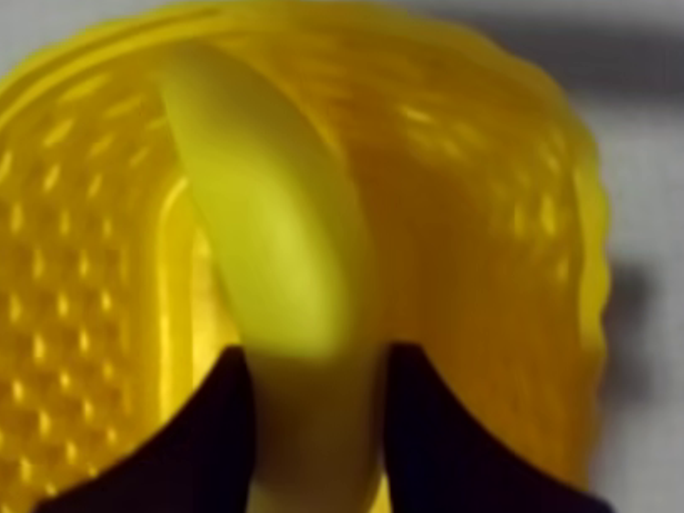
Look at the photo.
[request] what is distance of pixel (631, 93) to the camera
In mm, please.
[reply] 227
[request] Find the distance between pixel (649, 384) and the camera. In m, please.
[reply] 0.228
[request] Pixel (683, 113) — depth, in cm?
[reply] 22.4
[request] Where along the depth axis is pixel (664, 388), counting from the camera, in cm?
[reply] 22.7
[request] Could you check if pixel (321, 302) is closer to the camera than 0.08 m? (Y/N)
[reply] N
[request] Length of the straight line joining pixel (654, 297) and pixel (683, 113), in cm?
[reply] 7.3
